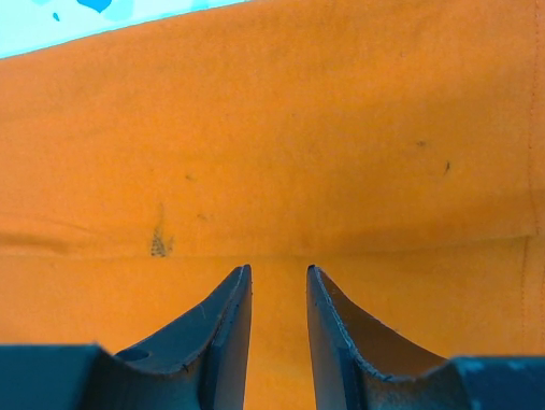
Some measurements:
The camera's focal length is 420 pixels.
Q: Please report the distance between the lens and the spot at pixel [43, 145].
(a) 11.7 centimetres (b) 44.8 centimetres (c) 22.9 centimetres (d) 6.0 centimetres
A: (c)
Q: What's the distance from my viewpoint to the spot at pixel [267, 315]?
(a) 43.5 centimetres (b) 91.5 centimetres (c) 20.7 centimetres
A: (c)
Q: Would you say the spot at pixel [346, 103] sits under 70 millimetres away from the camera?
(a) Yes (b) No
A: (b)
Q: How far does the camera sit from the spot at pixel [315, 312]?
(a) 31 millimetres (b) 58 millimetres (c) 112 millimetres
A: (c)
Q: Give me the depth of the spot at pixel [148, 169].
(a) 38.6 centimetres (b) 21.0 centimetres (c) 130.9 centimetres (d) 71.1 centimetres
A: (b)
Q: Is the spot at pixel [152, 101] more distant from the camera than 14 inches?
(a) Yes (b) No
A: (b)
